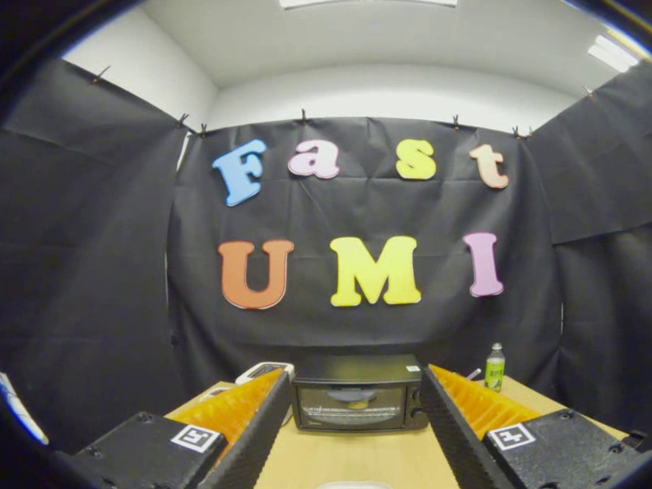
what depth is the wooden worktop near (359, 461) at 0.391m
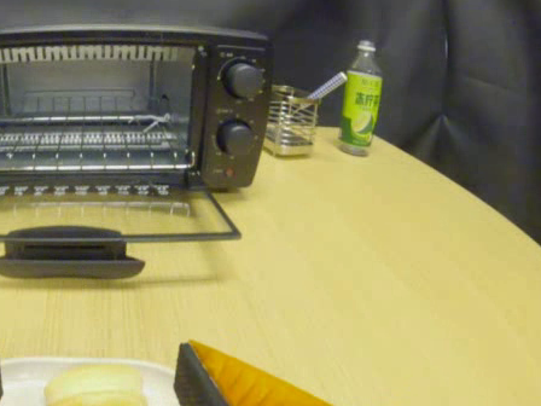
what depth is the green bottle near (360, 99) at 0.630m
